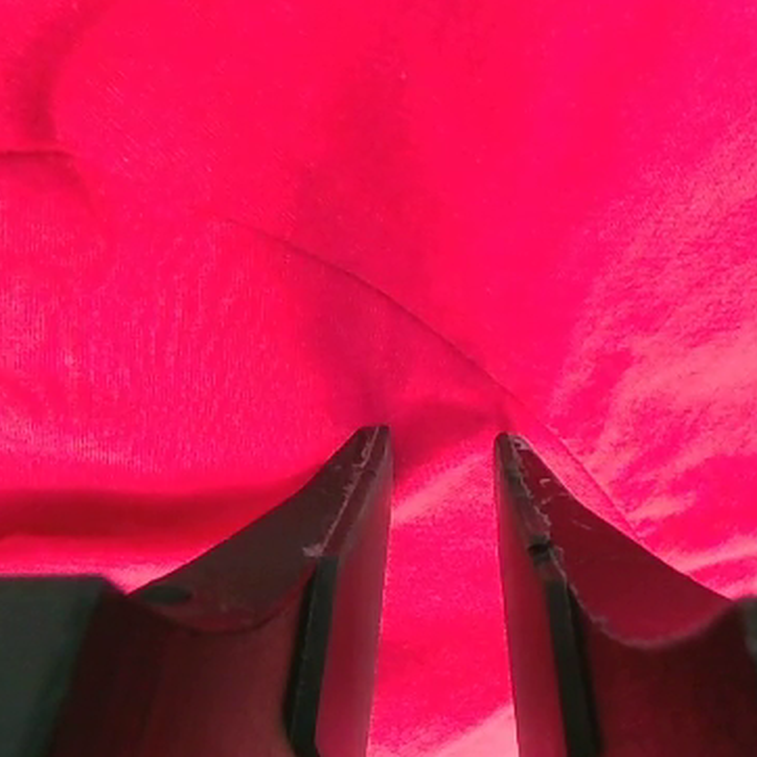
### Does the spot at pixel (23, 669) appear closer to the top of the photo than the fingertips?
no

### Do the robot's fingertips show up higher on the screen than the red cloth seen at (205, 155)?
no

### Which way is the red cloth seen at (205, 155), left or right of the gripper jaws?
left

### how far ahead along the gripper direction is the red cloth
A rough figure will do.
0.02 m

